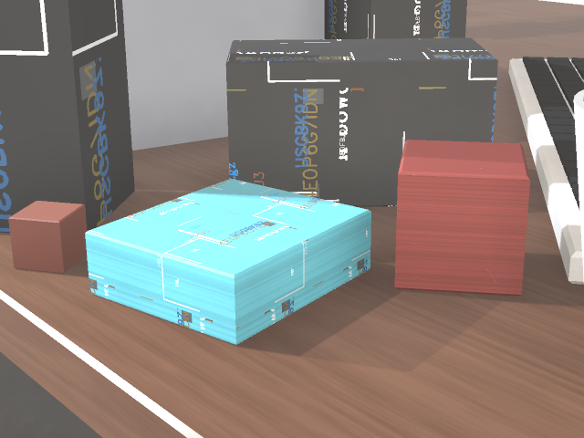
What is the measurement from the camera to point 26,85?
16.51 inches

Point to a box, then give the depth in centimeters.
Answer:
(229, 256), 34.4 centimeters

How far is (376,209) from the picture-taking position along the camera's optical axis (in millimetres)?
473

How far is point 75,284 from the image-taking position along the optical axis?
38.9cm

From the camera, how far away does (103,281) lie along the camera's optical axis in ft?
1.22

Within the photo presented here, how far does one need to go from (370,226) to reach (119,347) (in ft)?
0.38

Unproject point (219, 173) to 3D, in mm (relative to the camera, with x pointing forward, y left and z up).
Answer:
(532, 40, 25)

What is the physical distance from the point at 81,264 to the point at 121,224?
43 mm

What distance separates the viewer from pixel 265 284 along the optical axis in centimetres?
34.2

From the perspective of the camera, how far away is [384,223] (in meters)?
0.45

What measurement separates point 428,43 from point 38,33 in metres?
0.20

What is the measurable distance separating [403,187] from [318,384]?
0.09 m

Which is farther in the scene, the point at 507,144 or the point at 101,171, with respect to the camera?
the point at 101,171

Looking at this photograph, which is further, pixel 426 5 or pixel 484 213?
pixel 426 5

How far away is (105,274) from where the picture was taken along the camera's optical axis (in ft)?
1.21

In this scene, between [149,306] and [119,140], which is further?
[119,140]

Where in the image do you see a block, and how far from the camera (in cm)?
(462, 217), 36.6 cm

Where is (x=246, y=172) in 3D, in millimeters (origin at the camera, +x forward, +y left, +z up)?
(469, 22, 23)

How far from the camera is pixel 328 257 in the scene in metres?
0.37
